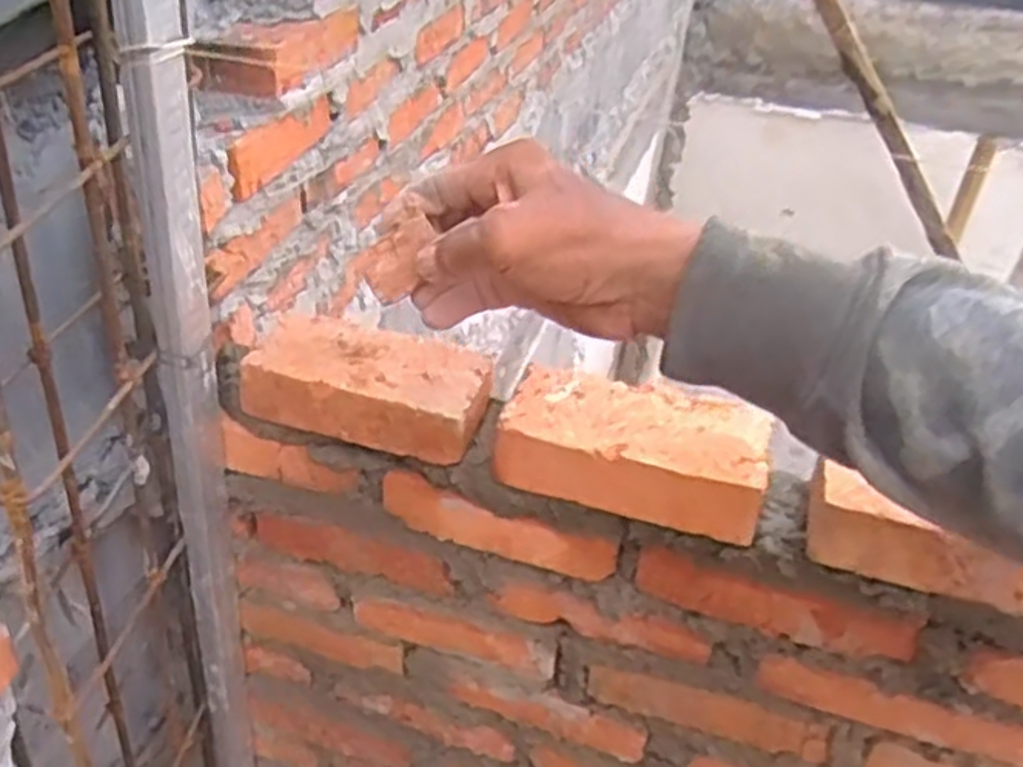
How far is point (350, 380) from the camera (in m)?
0.600
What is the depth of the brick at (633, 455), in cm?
56.5
